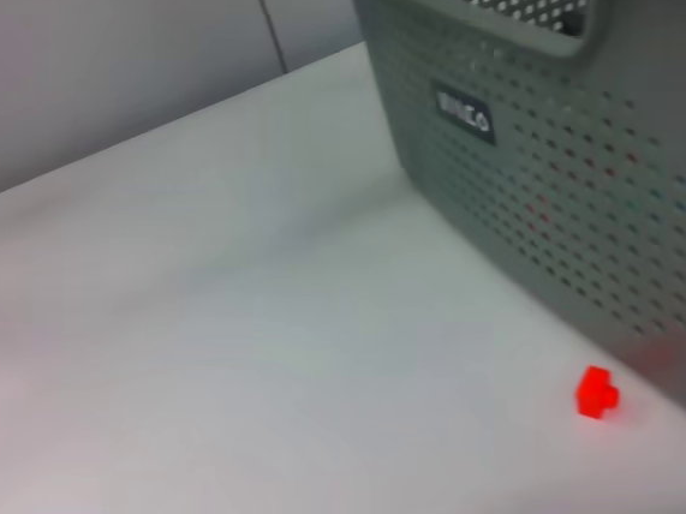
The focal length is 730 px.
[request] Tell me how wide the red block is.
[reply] approximately 18 mm
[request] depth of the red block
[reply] approximately 302 mm
